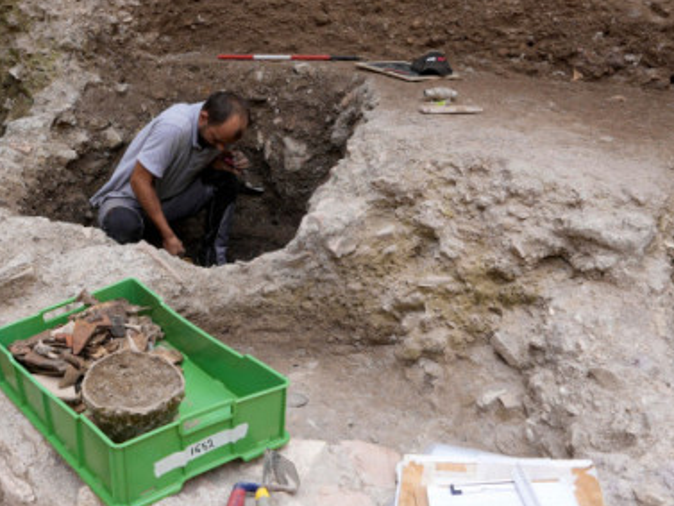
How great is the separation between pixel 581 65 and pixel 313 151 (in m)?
1.82

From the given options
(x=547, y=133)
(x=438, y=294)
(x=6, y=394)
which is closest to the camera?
(x=6, y=394)

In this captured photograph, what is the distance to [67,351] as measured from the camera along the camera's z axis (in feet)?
8.91

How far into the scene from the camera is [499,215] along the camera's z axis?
369 centimetres

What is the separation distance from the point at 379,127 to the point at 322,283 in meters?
1.09

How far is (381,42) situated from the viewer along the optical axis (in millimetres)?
5872

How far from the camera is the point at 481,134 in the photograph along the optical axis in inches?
171

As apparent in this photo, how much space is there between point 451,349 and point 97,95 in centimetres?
337

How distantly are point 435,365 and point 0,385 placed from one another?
1.76 m

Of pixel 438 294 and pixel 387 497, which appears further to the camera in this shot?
pixel 438 294

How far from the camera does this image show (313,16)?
601cm

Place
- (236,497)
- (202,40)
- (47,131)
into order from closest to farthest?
(236,497)
(47,131)
(202,40)

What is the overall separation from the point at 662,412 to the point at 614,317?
555 mm

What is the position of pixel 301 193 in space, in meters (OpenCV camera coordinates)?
(-0.26, -0.41, 5.66)

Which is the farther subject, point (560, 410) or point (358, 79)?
point (358, 79)

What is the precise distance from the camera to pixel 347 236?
146 inches

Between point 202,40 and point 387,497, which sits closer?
point 387,497

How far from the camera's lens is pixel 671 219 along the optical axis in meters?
3.72

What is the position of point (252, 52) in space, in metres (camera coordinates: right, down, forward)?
(-0.65, -1.52, 6.13)

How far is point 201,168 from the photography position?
5.07 m

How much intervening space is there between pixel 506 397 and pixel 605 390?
1.35ft

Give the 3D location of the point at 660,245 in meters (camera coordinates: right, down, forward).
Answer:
(1.33, -0.04, 3.62)

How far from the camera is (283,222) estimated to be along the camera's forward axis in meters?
5.83
